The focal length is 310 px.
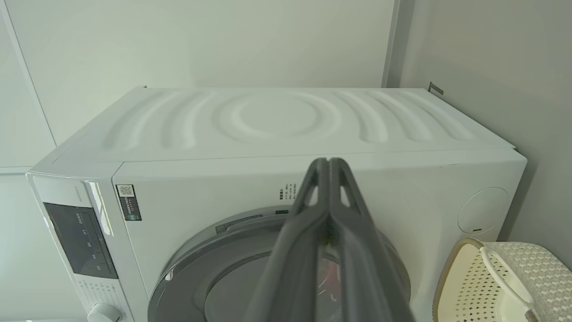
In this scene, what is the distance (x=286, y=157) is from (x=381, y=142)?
0.599ft

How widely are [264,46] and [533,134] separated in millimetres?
712

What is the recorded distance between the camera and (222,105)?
2.338 ft

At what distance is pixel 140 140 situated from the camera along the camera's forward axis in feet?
1.75

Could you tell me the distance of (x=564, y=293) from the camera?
0.39m

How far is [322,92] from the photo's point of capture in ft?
2.75

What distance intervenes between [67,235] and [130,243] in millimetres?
90

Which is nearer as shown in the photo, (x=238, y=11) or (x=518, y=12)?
(x=518, y=12)

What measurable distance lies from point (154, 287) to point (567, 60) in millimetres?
738

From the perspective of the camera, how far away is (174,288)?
1.627ft

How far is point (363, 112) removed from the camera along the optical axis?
0.69 m

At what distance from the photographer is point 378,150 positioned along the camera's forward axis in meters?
0.52

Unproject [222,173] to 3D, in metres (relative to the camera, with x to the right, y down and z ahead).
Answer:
(-0.091, 0.018, 0.453)

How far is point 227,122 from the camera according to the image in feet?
2.04

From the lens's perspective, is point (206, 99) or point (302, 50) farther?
point (302, 50)

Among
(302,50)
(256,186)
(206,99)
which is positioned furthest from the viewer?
(302,50)

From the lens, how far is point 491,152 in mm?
514

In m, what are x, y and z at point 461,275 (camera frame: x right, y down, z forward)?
(0.330, 0.216, 0.550)

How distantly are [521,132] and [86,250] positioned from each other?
763mm

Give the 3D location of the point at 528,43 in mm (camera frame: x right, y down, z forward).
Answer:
(433, -211, 509)

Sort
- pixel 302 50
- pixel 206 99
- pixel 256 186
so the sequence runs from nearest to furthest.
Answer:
1. pixel 256 186
2. pixel 206 99
3. pixel 302 50

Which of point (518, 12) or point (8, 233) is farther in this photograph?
point (8, 233)

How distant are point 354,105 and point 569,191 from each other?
0.45 metres
